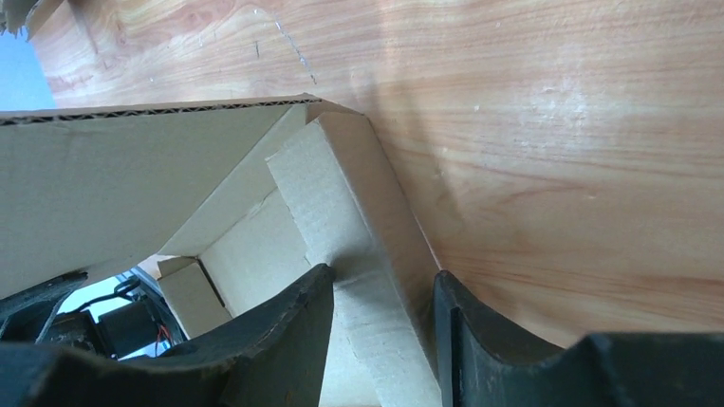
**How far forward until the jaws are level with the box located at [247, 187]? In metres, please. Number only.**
0.065

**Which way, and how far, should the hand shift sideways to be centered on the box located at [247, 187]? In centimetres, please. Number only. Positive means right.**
-7.1

